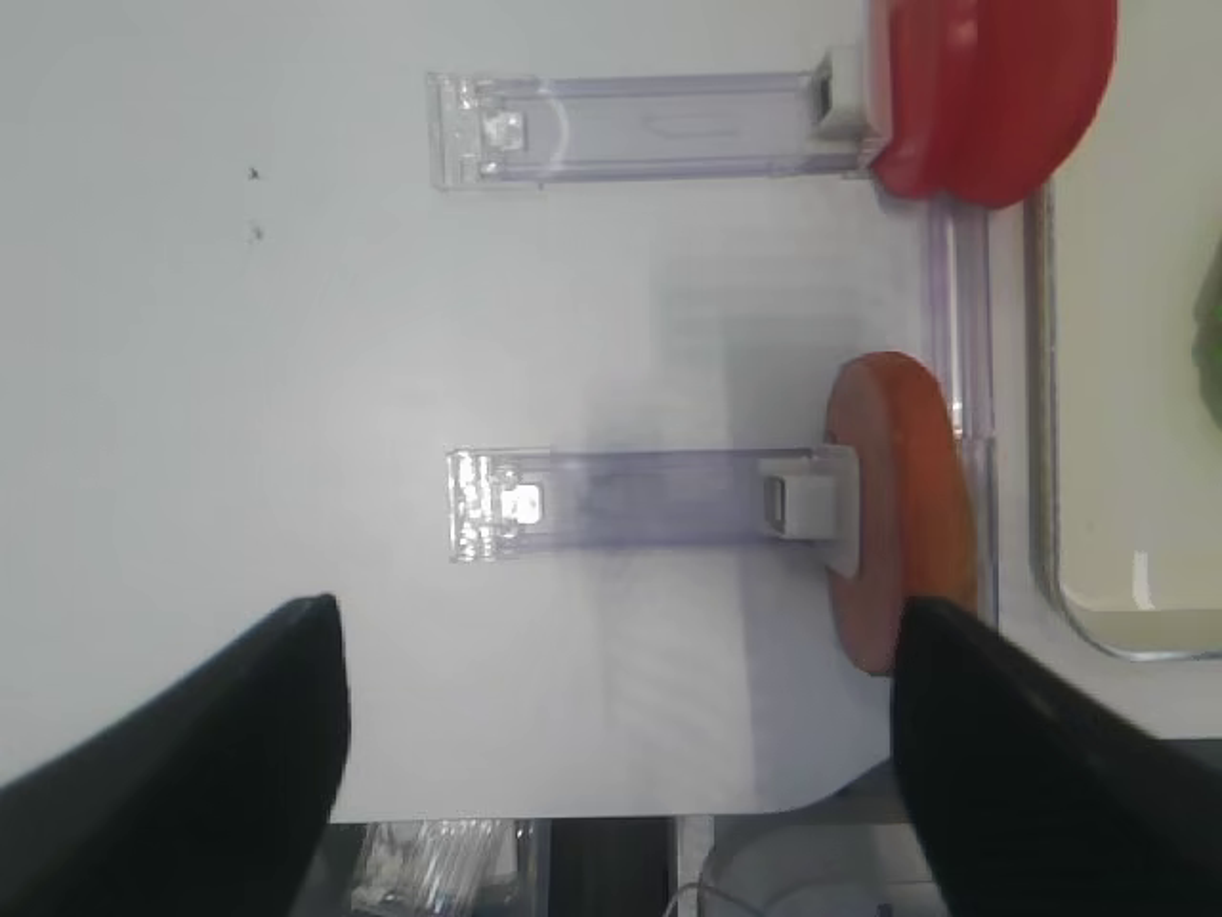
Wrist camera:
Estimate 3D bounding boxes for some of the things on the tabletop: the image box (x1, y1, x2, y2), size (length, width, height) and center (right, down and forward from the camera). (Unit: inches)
- clear plastic rail: [428, 48, 869, 189]; [5.6, 1.4, 1.6]; [0.4, -4.4, 11.7] in
- clear plastic rail: [449, 445, 859, 573]; [5.0, 1.4, 2.1]; [0.3, 0.6, 11.8] in

